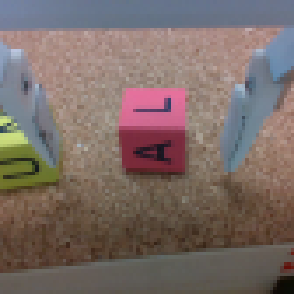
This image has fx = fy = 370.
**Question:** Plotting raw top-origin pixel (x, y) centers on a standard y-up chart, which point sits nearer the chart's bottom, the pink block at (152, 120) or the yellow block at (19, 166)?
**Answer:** the pink block

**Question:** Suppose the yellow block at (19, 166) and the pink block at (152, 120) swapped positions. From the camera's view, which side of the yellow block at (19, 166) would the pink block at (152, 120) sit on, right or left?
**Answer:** left

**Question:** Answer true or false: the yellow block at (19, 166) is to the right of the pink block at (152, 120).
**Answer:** false

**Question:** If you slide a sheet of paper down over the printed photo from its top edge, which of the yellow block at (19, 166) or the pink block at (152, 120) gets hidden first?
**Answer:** the pink block

